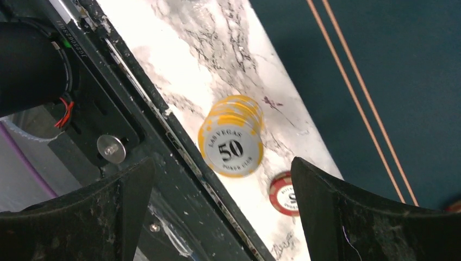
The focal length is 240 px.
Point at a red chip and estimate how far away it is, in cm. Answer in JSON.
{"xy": [284, 193], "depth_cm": 19.6}
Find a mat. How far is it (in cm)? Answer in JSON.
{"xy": [391, 81], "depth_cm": 14.8}
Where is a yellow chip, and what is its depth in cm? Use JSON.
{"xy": [230, 144], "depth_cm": 14.1}
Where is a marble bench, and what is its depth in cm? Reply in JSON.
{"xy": [180, 48], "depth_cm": 17.3}
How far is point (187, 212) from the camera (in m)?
0.241
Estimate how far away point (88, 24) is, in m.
0.188
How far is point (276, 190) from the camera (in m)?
0.197
